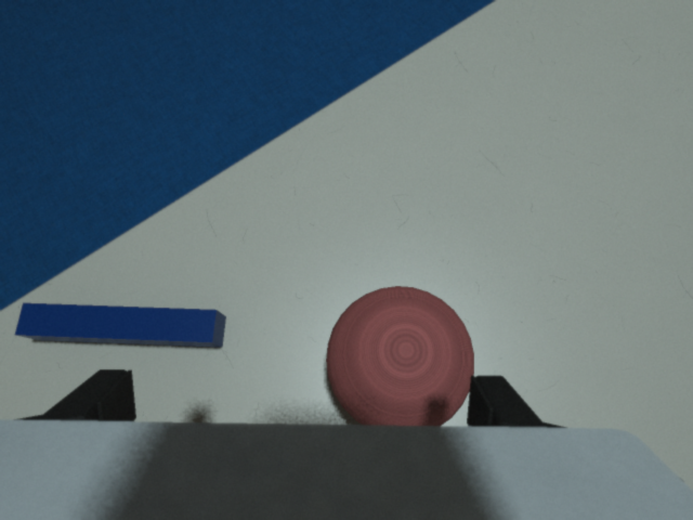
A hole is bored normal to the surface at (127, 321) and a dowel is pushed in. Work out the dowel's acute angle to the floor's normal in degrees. 0°
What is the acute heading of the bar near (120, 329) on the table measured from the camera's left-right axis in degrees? 2°
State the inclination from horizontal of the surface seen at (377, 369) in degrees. 23°
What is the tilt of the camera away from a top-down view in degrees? 18°
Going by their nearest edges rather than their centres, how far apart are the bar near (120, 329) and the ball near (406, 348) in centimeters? 6.0 cm
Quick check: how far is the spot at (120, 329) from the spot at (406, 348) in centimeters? 14.8 cm
